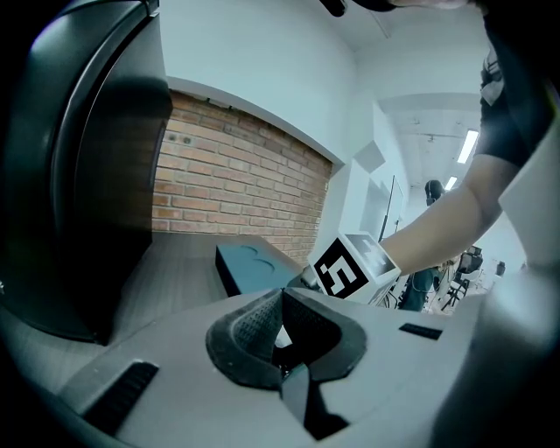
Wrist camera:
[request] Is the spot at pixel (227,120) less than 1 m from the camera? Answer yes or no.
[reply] Yes.
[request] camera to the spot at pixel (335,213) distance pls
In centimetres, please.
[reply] Its depth is about 105.0 cm.
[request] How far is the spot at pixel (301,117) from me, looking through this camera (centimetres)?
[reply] 64.4 cm.
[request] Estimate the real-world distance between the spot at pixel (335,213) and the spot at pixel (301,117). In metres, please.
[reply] It comes to 0.751 m.
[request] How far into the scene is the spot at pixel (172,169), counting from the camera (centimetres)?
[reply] I'd estimate 47.7 cm.
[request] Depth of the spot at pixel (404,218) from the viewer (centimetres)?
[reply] About 315.9 cm.
